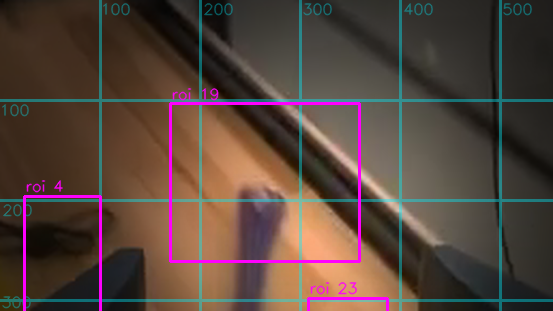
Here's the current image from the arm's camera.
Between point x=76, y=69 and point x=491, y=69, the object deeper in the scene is point x=491, y=69.
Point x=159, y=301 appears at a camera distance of 0.40 metres.
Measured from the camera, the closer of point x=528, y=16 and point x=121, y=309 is point x=121, y=309.
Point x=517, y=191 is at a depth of 1.66 metres.
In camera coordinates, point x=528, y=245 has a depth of 1.54 metres.
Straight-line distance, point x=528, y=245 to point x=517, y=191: 0.16 metres.
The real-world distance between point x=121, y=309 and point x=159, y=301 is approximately 0.32 metres.
